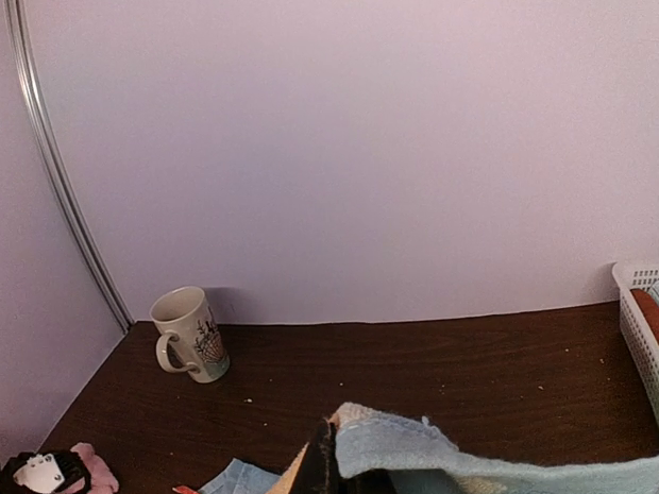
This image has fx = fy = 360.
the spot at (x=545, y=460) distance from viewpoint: 30.9 cm
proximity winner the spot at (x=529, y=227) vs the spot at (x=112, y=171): the spot at (x=529, y=227)
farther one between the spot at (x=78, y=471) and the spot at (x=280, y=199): the spot at (x=280, y=199)
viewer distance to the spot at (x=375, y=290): 56.7 cm
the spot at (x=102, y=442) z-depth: 43.2 cm
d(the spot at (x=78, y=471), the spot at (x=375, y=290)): 48.7 cm
